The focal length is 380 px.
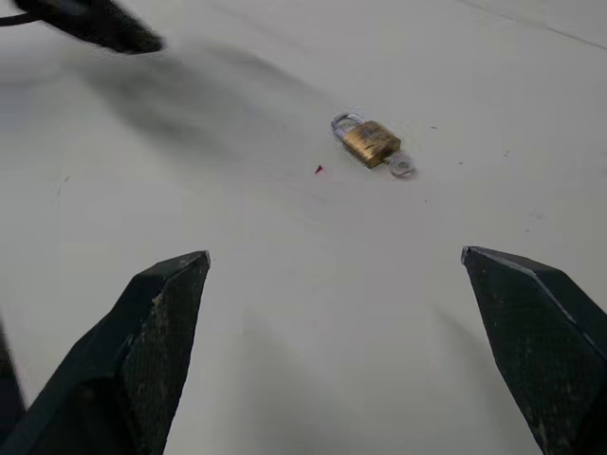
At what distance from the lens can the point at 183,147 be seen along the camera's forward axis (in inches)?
8.71

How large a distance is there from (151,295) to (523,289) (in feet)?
0.239

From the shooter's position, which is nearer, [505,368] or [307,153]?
[505,368]

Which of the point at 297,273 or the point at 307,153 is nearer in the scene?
the point at 297,273

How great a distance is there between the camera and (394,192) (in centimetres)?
19.2

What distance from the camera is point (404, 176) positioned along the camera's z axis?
198 millimetres

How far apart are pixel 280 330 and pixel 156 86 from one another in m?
0.205

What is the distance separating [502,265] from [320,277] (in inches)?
3.36

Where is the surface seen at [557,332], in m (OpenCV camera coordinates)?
(0.046, 0.019, 0.066)

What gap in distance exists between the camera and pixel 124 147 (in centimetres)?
22.4

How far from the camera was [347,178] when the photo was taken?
0.200m

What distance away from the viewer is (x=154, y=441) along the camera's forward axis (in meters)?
0.066

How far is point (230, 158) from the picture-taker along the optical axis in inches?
8.41

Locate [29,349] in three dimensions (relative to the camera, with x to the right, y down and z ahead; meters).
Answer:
(-0.113, 0.051, 0.156)

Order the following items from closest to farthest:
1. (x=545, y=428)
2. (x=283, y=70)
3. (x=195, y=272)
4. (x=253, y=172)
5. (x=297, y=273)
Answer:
(x=545, y=428), (x=195, y=272), (x=297, y=273), (x=253, y=172), (x=283, y=70)

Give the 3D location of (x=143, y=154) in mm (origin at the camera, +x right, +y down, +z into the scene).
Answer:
(-91, -43, 219)

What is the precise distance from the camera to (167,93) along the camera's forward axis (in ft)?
0.831

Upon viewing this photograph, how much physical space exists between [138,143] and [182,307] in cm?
17.4

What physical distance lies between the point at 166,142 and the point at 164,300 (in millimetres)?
175

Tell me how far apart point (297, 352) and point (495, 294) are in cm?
6.6

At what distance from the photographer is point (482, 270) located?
93 millimetres

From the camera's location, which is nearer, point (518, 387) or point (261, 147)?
point (518, 387)

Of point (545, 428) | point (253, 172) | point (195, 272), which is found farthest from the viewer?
point (253, 172)
